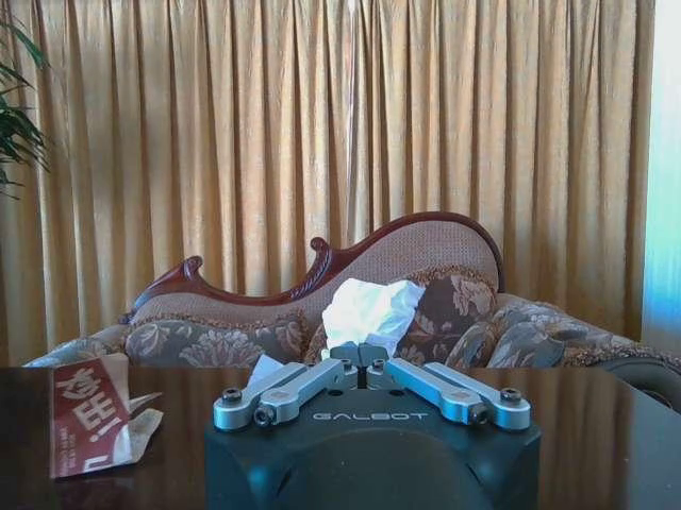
For this image, determine the depth of the point at (206, 298). I need it in m. Format: JSON
=> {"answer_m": 1.84}
How far does the camera sit from the wrapper at (90, 418)? I need it in m. Format: JSON
=> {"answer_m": 0.42}
Which one is farther, camera-wise: the point at (350, 39) or the point at (161, 341)? Format: JSON
=> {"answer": "point at (350, 39)"}
Need depth of the point at (243, 264) from the camera. I need it in m. Format: JSON
=> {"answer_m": 2.41}
